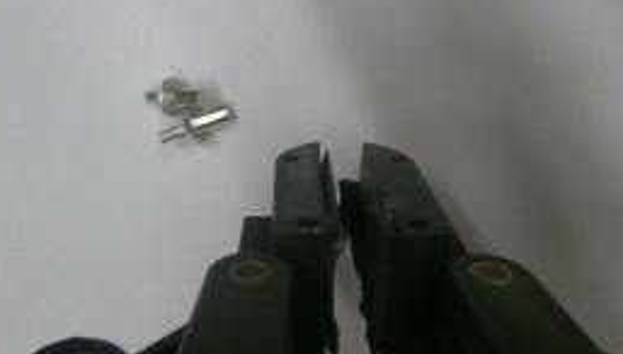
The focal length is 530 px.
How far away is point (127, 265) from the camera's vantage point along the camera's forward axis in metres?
0.12

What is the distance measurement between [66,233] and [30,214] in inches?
0.40

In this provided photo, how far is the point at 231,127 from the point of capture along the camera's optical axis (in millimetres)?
127

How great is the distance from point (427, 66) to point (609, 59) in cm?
4.5

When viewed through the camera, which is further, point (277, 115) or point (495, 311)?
point (277, 115)

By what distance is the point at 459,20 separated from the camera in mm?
130

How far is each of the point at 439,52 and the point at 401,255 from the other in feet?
0.23

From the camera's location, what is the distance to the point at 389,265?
2.98 inches

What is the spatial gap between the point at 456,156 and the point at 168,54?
7.4 cm

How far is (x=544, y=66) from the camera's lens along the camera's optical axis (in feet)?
0.43

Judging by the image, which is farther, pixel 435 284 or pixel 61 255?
pixel 61 255

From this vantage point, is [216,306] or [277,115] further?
[277,115]

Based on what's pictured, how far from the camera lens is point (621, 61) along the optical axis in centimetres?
13.1

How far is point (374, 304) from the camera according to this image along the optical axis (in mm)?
83

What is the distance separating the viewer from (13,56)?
125mm

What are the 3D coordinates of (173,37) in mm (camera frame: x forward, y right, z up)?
(127, -34, 34)

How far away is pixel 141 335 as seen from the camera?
12.3 cm

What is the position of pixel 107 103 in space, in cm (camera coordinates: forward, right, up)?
(12.6, -5.0, 1.8)

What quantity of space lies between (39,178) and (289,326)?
8.9 cm

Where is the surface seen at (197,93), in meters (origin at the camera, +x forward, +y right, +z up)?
(0.124, -0.027, 0.020)

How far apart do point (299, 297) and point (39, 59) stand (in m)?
0.09
